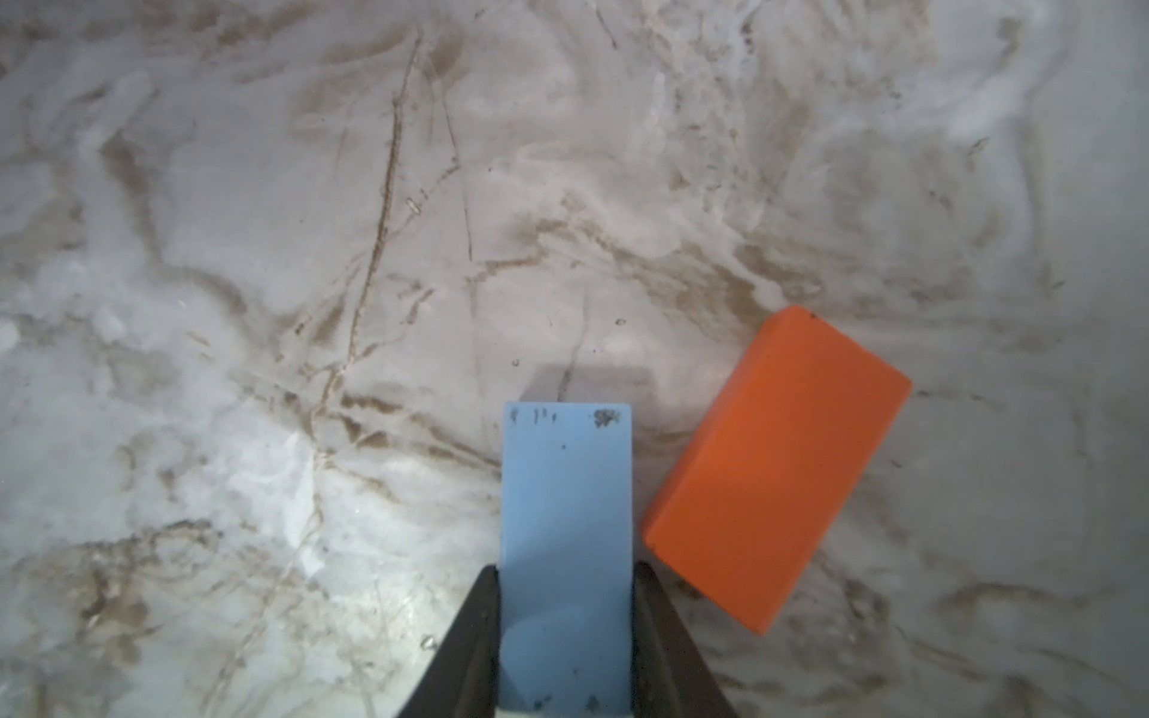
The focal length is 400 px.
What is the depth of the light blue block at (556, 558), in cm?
8.5
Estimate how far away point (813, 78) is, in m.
0.109
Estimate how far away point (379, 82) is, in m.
0.118
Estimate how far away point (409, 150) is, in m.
0.115
